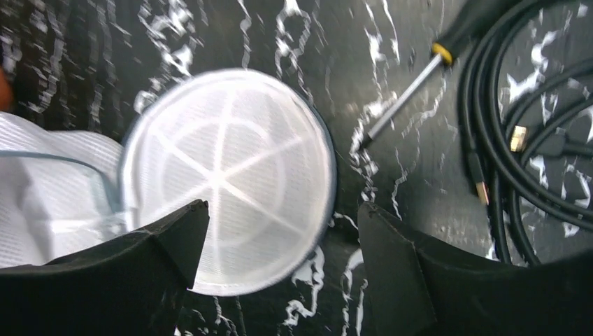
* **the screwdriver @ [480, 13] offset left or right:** 11.0 cm right
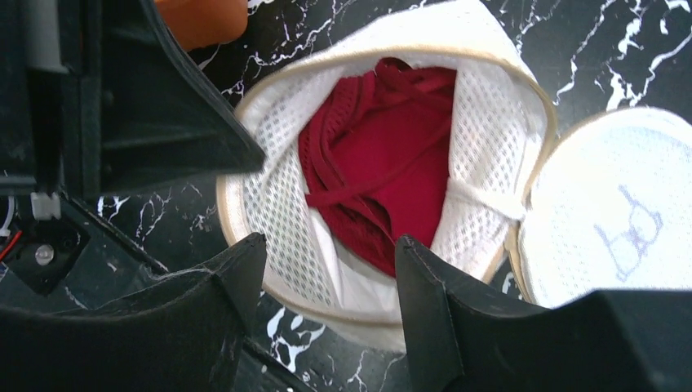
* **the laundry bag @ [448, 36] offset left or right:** 5.3 cm right
